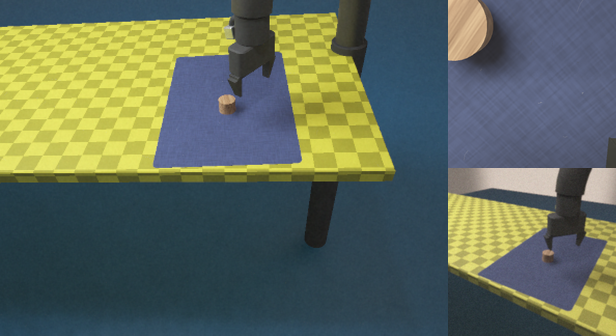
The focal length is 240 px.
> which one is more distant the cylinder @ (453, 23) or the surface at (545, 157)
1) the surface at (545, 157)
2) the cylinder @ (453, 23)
1
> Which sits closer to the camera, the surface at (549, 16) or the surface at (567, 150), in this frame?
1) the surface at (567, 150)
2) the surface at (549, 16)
2
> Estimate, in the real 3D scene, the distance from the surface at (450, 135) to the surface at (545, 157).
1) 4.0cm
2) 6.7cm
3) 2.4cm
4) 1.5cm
2
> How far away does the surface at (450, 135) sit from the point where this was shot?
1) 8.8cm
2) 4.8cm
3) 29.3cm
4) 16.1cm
4
